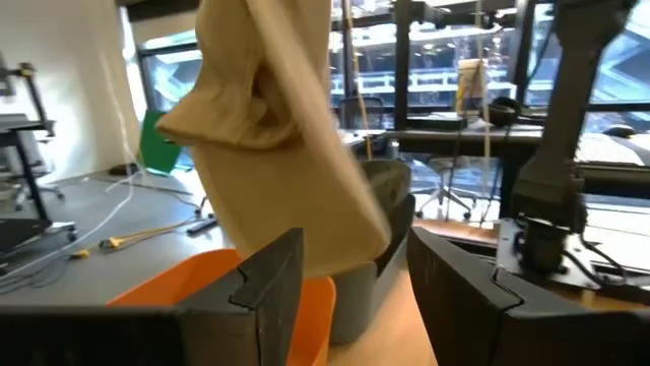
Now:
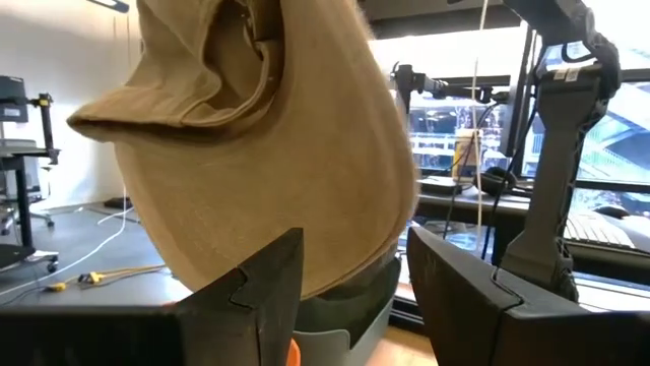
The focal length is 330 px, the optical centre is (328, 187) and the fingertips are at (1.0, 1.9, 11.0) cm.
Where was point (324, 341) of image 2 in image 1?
[355, 273]
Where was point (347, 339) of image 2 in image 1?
[374, 269]
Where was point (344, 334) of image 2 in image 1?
[371, 266]
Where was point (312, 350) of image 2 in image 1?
[346, 282]
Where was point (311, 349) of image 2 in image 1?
[345, 281]
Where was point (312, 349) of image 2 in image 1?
[346, 281]
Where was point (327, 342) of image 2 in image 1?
[358, 273]
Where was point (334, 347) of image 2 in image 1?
[364, 277]
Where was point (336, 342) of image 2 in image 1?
[365, 272]
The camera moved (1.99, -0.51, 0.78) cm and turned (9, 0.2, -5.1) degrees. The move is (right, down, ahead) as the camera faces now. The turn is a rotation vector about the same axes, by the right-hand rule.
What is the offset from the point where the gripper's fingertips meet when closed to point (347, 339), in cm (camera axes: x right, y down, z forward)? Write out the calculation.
Same point in image 1: (374, 269)
Lens distortion: small
With the camera's turn undone = (374, 269) rotated by (-9, -0.2, 5.1) degrees = (365, 331)
Shift in x = 365 - 347 = 18 px
Pixels from centre = 365 - 328 = 37 px
Depth = (focal length * move right - pixels from centre * move ahead) / shift = (330 * 1.99 - 37 * 0.78) / 18 = (656.7 - 28.86) / 18 = 627.84 / 18 = 34.9 cm
Right of the camera ≈ 2.1 cm
Down from the camera ≈ 16.2 cm
Offset = (right, down, depth) - fingertips = (2.1, 16.2, 34.9) - (1.0, 1.9, 11.0) = (1.1, 14.3, 23.9) cm
Would the fingertips close on that exact spot? no
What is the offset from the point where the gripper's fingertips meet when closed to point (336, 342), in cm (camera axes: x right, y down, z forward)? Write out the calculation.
Same point in image 1: (365, 272)
Lens distortion: small
With the camera's turn undone = (365, 272) rotated by (-9, -0.2, 5.1) degrees = (355, 333)
Shift in x = 355 - 336 = 19 px
Pixels from centre = 355 - 328 = 27 px
Depth = (focal length * move right - pixels from centre * move ahead) / shift = (330 * 1.99 - 27 * 0.78) / 19 = (656.7 - 21.06) / 19 = 635.64 / 19 = 33.5 cm
Right of the camera = (x - centre x) * depth / focal length = (336 - 328) * 33.5 / 330 = 0.8 cm
Down from the camera = (y - centre y) * depth / focal length = (342 - 187) * 33.5 / 330 = 15.7 cm
Offset = (right, down, depth) - fingertips = (0.8, 15.7, 33.5) - (1.0, 1.9, 11.0) = (-0.2, 13.8, 22.5) cm
Would the fingertips close on that exact spot? no
